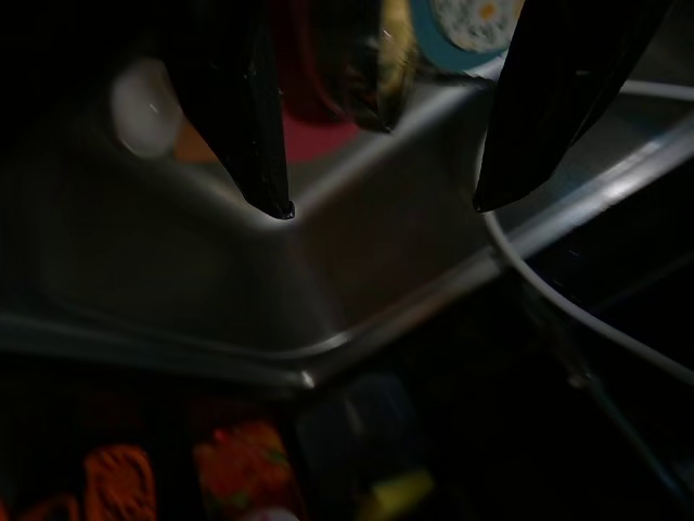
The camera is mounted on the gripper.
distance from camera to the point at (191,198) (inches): 17.1
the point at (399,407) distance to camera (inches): 19.4
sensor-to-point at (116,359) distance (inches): 11.4
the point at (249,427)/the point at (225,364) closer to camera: point at (225,364)
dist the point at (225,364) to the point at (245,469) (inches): 4.8
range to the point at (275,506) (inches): 16.1
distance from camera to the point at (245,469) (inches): 16.6
